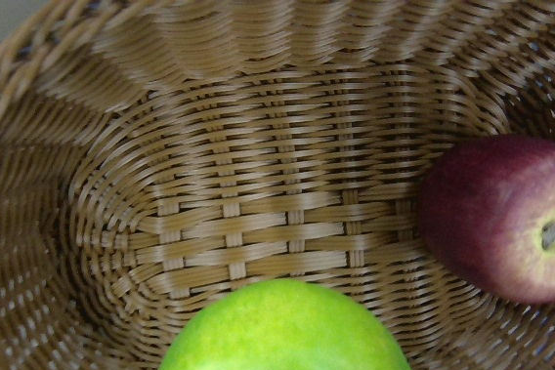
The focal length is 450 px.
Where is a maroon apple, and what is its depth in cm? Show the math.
Pixel: (487, 197)
Edges: (486, 137), (486, 291)
Size in the image = 291 − 137 = 154 px
Real size ≈ 7.4 cm
Depth = focal length × real size / size in the image = 450 × 7.4 / 154 = 21.6 cm
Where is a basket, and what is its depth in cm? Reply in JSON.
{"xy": [143, 158], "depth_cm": 23.0}
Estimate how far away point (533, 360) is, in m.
0.256
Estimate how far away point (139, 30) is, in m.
0.175
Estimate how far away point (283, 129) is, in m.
0.237
